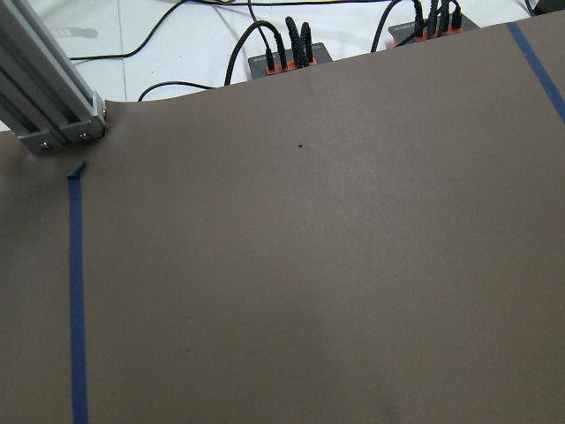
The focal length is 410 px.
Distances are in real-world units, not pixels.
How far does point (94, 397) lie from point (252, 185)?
7.19 inches

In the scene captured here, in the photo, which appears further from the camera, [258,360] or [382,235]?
[382,235]

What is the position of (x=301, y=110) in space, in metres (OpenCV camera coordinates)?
(0.015, -0.086, 0.350)

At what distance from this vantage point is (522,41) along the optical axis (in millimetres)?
365

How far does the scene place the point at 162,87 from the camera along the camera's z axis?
50.2 centimetres

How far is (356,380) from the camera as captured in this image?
0.855ft

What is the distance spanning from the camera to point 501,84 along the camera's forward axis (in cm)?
34.7

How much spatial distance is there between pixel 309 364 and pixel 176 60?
416mm

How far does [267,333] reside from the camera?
27.6 centimetres

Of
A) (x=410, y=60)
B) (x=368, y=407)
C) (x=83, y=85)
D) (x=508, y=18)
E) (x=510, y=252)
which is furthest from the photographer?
(x=508, y=18)

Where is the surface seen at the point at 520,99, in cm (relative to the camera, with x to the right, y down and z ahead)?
(19.8, -9.3, 34.0)

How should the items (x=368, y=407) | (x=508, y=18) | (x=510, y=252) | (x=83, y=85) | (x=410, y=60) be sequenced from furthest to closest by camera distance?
(x=508, y=18) → (x=410, y=60) → (x=83, y=85) → (x=510, y=252) → (x=368, y=407)

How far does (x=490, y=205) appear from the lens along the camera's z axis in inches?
11.95

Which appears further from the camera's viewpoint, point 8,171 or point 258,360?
point 8,171

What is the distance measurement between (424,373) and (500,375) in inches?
1.85

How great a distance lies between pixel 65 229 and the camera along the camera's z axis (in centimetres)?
31.7

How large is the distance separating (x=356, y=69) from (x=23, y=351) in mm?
342

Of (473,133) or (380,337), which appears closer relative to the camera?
(380,337)

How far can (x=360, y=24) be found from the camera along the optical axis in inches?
20.54

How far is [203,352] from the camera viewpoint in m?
0.274

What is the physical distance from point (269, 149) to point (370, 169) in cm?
8.3

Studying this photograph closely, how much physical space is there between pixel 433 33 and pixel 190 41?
0.988 ft

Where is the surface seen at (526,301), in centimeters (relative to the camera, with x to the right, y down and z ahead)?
(16.3, 6.1, 27.4)
